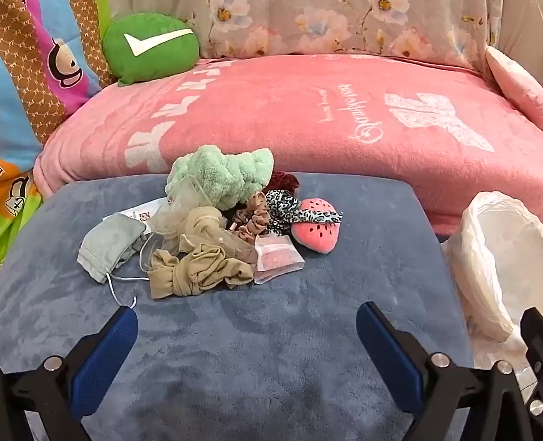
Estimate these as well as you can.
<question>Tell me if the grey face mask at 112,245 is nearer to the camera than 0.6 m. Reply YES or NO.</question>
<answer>YES</answer>
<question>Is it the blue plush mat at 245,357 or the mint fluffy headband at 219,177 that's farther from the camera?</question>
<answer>the mint fluffy headband</answer>
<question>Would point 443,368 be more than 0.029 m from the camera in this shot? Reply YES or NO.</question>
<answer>YES</answer>
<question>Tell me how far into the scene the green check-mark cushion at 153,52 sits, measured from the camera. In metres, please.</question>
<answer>0.712 m</answer>
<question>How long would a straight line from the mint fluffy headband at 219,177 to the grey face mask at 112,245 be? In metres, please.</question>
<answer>0.161 m</answer>
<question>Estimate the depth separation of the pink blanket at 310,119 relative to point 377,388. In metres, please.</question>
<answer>0.240 m</answer>
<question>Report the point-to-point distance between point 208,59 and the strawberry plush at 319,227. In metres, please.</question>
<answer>0.935 m</answer>
